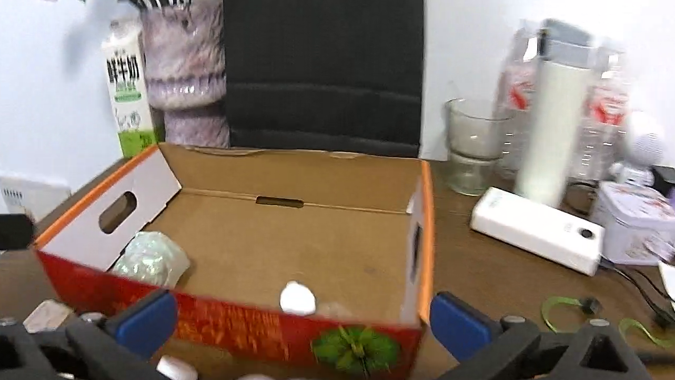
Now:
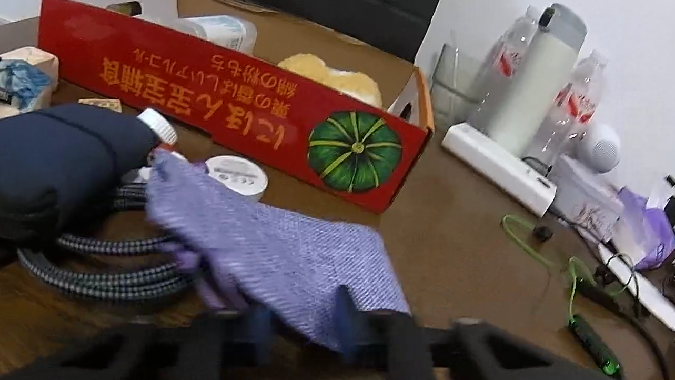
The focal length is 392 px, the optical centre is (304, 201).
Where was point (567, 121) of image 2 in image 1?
[601, 128]
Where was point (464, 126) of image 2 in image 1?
[492, 195]
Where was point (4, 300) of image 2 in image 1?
out of view
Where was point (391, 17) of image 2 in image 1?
[380, 103]
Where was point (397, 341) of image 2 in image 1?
on the gripper
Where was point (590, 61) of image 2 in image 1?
[605, 52]
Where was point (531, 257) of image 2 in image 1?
hidden
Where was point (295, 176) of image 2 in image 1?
[313, 372]
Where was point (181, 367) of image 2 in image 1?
on the gripper
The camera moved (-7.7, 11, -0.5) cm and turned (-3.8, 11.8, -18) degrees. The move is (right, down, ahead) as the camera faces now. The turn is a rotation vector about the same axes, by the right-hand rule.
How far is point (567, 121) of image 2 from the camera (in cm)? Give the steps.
In image 1: (601, 128)
Lens distortion: too large to triangulate
Depth by eye ≈ 49.5 cm
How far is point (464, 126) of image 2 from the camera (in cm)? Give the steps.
In image 1: (492, 195)
Lens distortion: too large to triangulate
Depth by eye ≈ 44.9 cm
